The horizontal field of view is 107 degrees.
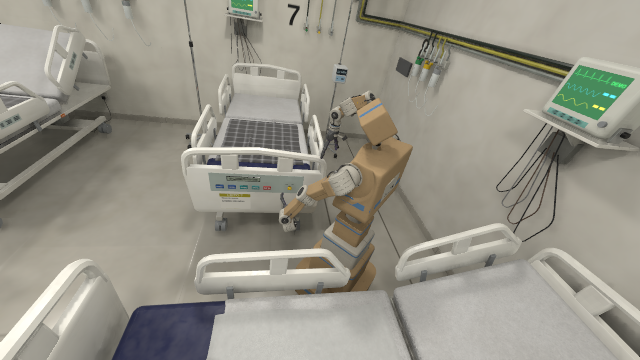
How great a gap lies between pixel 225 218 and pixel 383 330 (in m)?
1.575

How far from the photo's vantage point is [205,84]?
3.283 metres

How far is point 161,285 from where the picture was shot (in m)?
1.717

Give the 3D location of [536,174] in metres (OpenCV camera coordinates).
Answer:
(1.351, -0.034, 1.498)

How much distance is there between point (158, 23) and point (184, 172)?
8.120 ft

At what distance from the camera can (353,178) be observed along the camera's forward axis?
1.042m

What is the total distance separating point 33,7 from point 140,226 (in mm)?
2768

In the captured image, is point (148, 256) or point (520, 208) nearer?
point (520, 208)

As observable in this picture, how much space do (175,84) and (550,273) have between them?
13.518 feet

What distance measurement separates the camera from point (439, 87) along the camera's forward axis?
2401 millimetres

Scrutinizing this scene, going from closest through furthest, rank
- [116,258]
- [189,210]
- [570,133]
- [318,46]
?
[570,133], [116,258], [189,210], [318,46]

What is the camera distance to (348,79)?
3.511 m

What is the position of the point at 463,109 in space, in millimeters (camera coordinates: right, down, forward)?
(1249, -613, 2089)

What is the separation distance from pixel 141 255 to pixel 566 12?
3241 millimetres

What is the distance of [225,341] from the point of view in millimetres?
983

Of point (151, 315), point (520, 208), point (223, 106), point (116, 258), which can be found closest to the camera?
point (151, 315)

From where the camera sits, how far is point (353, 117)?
389.5 centimetres

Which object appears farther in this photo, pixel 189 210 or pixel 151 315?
pixel 189 210

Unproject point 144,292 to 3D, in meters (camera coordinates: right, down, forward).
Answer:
(-1.215, 0.779, 1.663)

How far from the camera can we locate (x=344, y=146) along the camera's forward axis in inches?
150.75

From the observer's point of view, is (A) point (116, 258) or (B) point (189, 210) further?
(B) point (189, 210)

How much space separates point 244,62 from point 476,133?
2.793m

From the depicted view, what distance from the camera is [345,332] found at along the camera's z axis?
1083 mm
